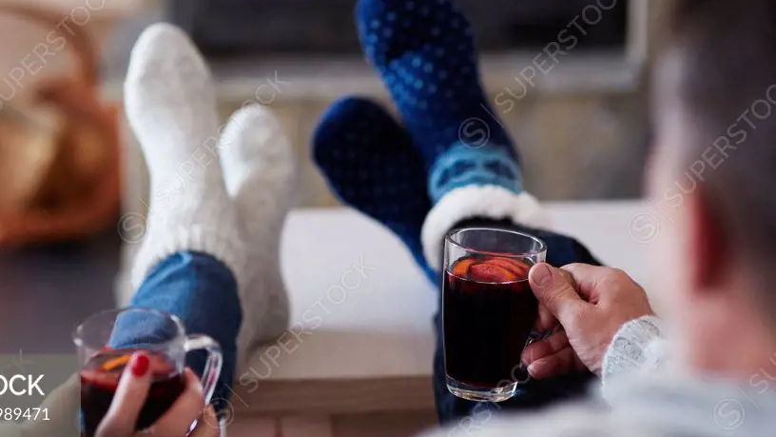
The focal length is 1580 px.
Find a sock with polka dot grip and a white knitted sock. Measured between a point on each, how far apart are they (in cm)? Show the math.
Sock with polka dot grip: at (441, 102), depth ≈ 143.6 cm
White knitted sock: at (180, 152), depth ≈ 136.4 cm
Difference across the image ≈ 23.8 cm
Depth difference = 143.6 - 136.4 = 7.2 cm
Distance = sqrt(difference across the image^2 + depth difference^2) = sqrt(23.8^2 + 7.2^2) = 24.9 cm
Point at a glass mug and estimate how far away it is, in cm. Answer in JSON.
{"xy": [488, 309], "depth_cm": 112.6}
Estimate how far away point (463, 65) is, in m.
1.492
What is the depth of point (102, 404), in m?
1.058
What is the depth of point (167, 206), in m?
1.296
